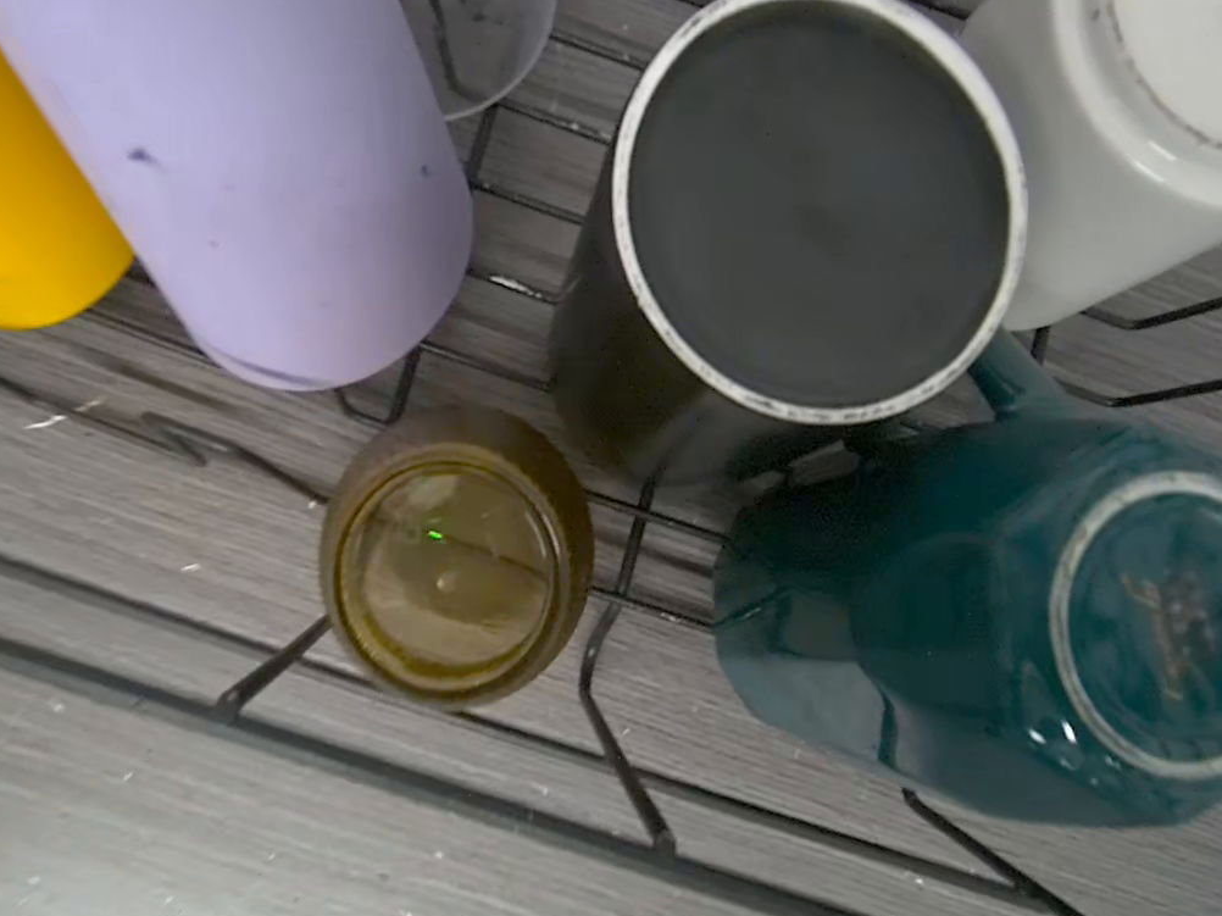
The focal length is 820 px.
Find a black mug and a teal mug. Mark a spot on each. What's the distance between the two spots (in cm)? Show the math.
Black mug: at (798, 251), depth ≈ 15.2 cm
Teal mug: at (1026, 612), depth ≈ 13.3 cm
Offset in the image plane ≈ 6.9 cm
Depth offset = 15.2 - 13.3 = 1.9 cm
Straight-line distance = √(offset in the image plane² + depth offset²) = √(6.9² + 1.9²) = 7.2 cm
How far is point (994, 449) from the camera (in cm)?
15.5
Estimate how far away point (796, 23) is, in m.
0.154
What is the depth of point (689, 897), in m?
0.262
